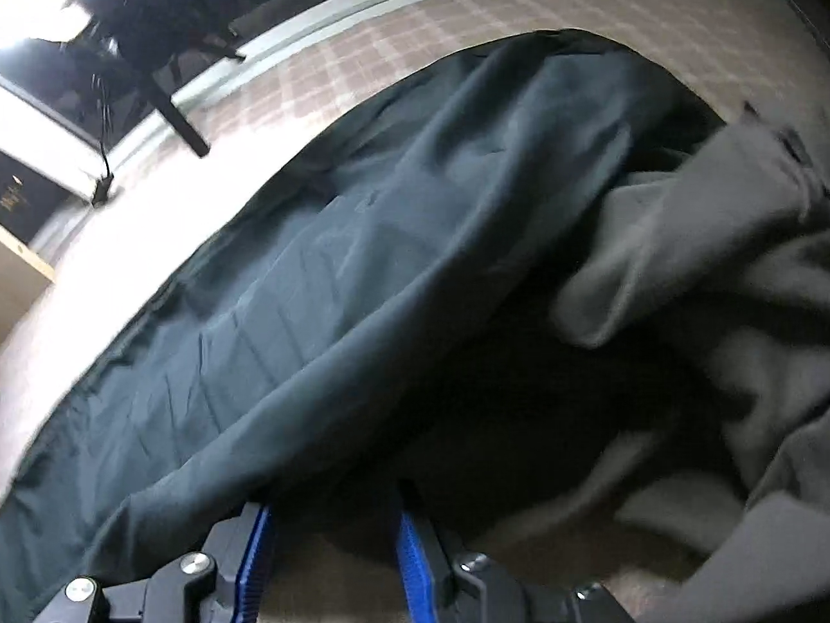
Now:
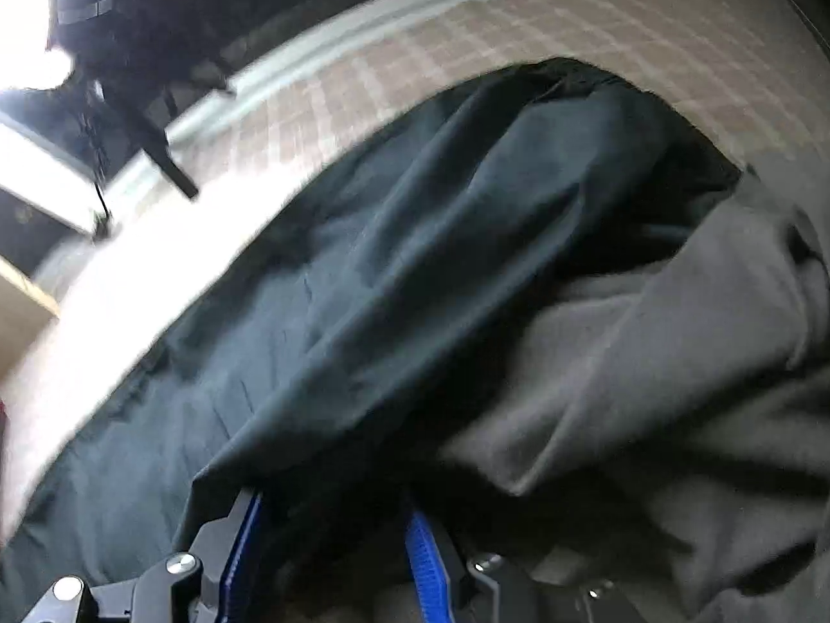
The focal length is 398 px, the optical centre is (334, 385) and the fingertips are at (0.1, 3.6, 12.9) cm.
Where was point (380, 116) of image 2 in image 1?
[397, 74]
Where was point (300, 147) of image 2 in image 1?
[316, 103]
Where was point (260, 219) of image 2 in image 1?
[274, 169]
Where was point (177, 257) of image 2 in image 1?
[185, 210]
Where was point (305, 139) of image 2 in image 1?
[320, 95]
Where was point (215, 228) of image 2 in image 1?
[226, 180]
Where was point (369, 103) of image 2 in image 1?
[385, 64]
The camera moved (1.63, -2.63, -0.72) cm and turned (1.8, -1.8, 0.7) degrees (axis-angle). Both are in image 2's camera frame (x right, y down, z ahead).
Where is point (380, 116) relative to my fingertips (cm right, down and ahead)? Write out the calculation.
Match in image 1: (397, 74)
Lens distortion: too large to triangulate
Depth by eye: about 22.5 cm
Right of the camera: about 3.1 cm
Down from the camera: about -18.3 cm
Offset = (right, down, depth) - fingertips = (3.1, -18.3, 22.5) - (0.1, 3.6, 12.9) = (3.0, -21.9, 9.6) cm
Between the fingers? no
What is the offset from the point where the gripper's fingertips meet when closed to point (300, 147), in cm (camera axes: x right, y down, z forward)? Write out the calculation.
Match in image 1: (316, 103)
Lens distortion: significant, but it mostly cancels in the depth
Corrected for the turn = (316, 103) rotated by (-1.8, 1.8, -0.7) degrees = (325, 122)
Shift in x = 325 - 300 = 25 px
Pixels from centre = 325 - 334 = -9 px
Depth = (focal length * move right - pixels from centre * move ahead) / shift = (398 * 1.63 - (-9) * (-0.72)) / 25 = (648.74 - 6.48) / 25 = 642.26 / 25 = 25.7 cm
Right of the camera: about -2.5 cm
Down from the camera: about -17.7 cm
Offset = (right, down, depth) - fingertips = (-2.5, -17.7, 25.7) - (0.1, 3.6, 12.9) = (-2.6, -21.3, 12.8) cm
Between the fingers? no
